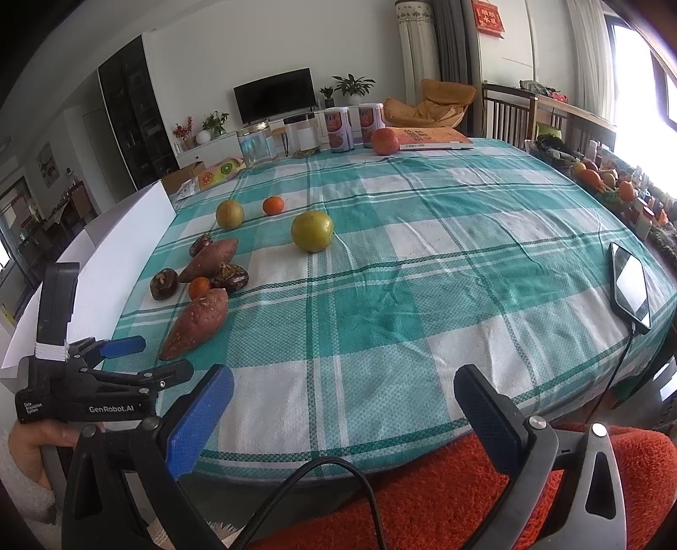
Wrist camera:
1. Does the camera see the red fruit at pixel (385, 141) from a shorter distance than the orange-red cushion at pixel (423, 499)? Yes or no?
No.
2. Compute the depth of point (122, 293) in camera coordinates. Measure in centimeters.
~30.0 centimetres.
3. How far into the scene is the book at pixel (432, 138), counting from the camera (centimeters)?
~56.1 centimetres.
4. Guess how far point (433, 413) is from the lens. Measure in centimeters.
~16.3 centimetres.
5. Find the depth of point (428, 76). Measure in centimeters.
~188.3 centimetres.
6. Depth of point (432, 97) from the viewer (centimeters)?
~182.3 centimetres.
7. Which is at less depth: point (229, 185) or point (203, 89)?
Point (229, 185).
